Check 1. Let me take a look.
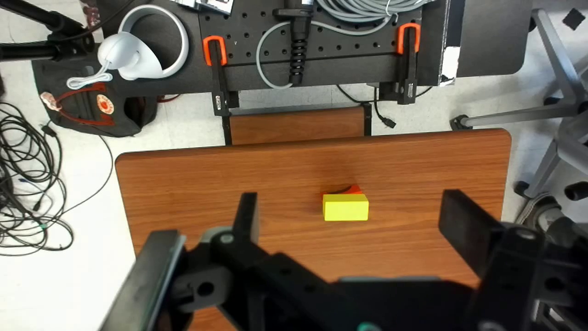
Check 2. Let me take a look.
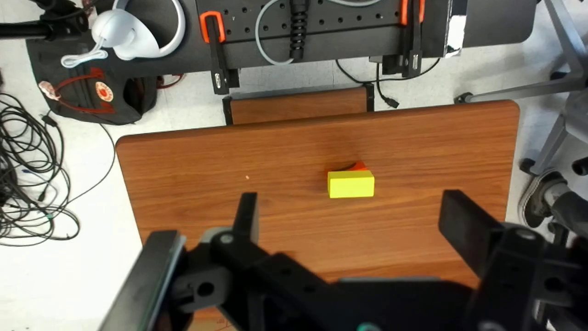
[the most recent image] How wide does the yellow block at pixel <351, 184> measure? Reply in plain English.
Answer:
The yellow block at pixel <351, 184> is roughly 0.037 meters across.
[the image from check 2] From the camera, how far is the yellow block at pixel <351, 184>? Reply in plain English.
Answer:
The camera depth at the yellow block at pixel <351, 184> is 0.463 meters.
